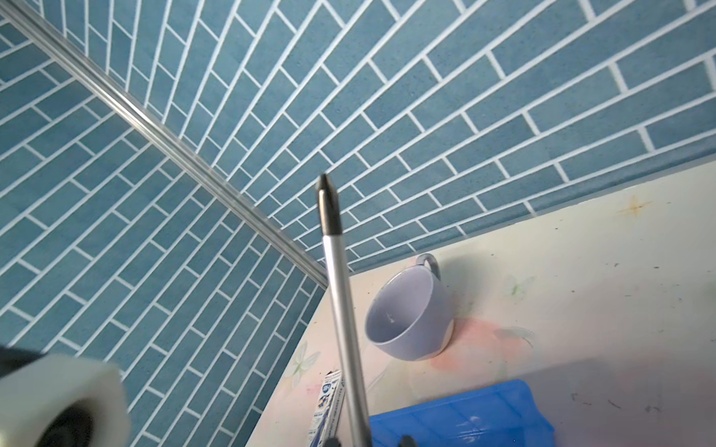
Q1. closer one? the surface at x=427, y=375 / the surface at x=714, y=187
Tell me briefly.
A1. Going with the surface at x=714, y=187.

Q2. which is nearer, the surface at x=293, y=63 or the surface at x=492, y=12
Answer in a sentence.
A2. The surface at x=492, y=12 is closer.

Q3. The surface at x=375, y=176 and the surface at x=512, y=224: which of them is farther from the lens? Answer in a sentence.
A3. The surface at x=375, y=176 is further.

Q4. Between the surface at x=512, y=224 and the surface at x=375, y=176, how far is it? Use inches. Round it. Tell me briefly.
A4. roughly 9 inches

